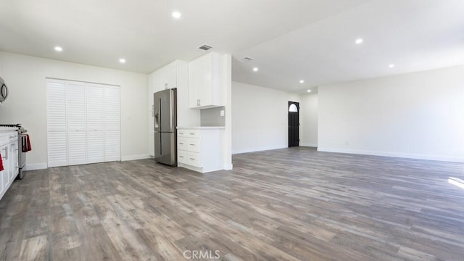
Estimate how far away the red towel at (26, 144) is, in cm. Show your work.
Edge pixels: (25, 133), (26, 152)
True span ≈ 34.5 cm
Span in the image = √((26 − 25)² + (152 − 133)²) = 19 px
Focal length ≈ 210 px
Distance from the camera = focal length × true span / span in the image = 210 × 34.5 / 19 = 381.3 cm
